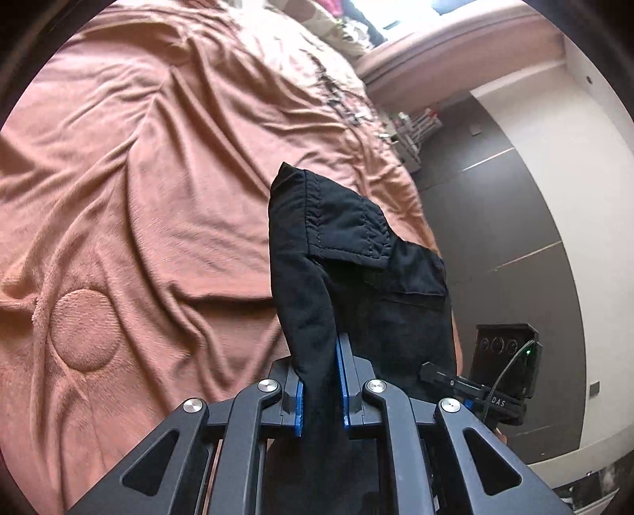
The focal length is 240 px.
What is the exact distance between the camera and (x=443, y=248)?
1447mm

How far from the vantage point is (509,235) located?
1153 mm

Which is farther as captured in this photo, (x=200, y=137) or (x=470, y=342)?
(x=470, y=342)

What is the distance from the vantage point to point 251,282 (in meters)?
0.203

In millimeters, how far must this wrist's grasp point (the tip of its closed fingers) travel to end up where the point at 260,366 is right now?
75

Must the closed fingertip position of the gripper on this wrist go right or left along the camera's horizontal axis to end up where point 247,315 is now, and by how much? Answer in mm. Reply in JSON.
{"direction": "left", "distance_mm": 57}

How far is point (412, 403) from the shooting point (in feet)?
0.241

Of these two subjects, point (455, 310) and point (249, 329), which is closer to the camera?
point (249, 329)

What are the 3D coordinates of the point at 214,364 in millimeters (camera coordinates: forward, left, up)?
(162, 77, -67)

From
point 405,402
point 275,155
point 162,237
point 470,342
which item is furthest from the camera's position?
point 470,342

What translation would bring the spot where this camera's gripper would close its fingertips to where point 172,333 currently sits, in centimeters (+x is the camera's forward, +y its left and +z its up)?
(2.3, 10.6, -0.8)

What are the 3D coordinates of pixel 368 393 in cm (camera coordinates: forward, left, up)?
(7.7, -1.8, -4.1)

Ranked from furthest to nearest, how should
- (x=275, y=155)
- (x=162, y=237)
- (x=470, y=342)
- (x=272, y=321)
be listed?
(x=470, y=342) → (x=275, y=155) → (x=272, y=321) → (x=162, y=237)

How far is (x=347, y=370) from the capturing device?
91 millimetres

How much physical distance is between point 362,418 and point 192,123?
1.041 ft

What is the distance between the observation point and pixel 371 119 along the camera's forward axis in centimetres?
69.7

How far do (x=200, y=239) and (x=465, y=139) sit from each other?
1887mm

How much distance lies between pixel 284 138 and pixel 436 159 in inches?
62.98

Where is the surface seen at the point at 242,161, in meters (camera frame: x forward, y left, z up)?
(0.245, 0.085, 0.128)

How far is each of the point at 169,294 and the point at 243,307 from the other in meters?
0.061

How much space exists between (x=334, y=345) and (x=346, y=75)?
103.9 cm

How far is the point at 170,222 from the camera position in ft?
0.572

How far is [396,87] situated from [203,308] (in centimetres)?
170.2

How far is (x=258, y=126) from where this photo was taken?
0.304m

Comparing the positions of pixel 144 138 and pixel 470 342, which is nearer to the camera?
pixel 144 138

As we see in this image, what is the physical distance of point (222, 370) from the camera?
163 millimetres

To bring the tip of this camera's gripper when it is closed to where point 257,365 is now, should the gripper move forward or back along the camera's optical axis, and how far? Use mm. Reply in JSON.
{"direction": "forward", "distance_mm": 47}
